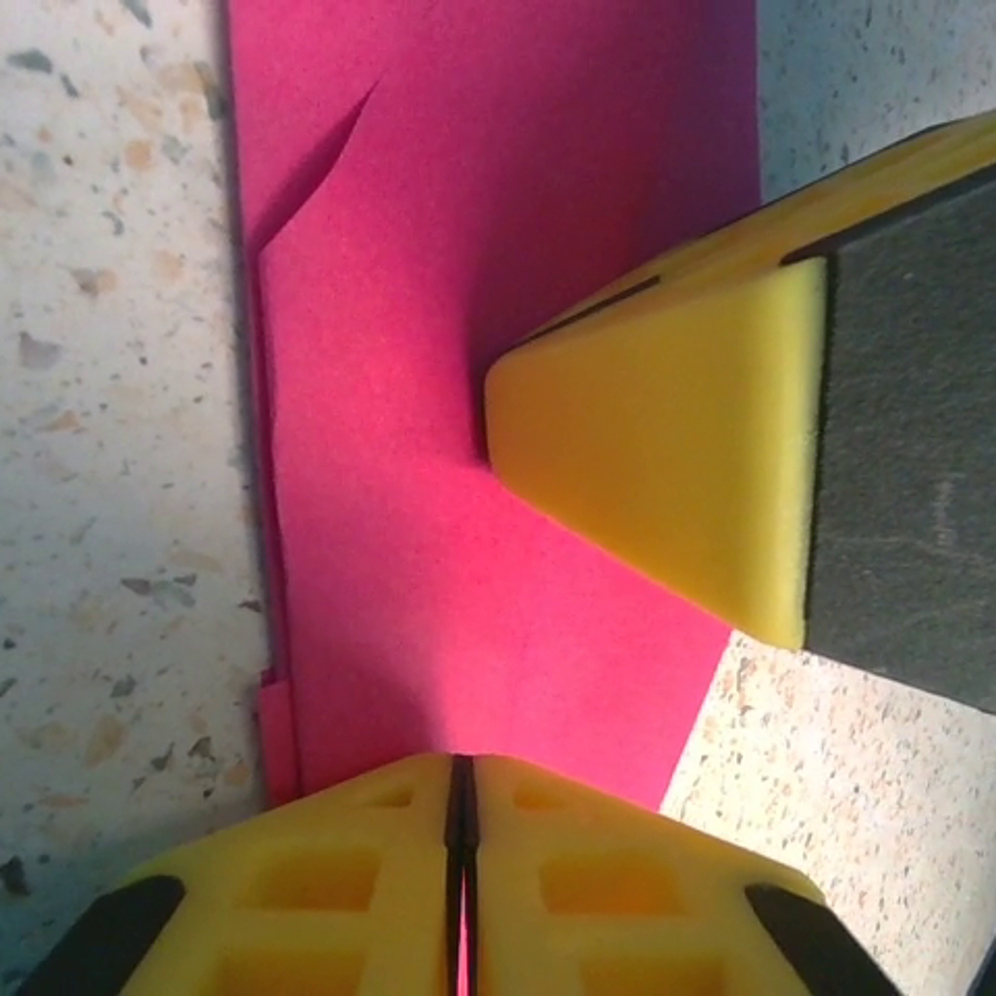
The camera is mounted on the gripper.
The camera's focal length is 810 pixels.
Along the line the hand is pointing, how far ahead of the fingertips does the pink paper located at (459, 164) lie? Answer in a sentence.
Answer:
For the fingertips to be even with the pink paper located at (459, 164), the arm must advance 0.027 meters.
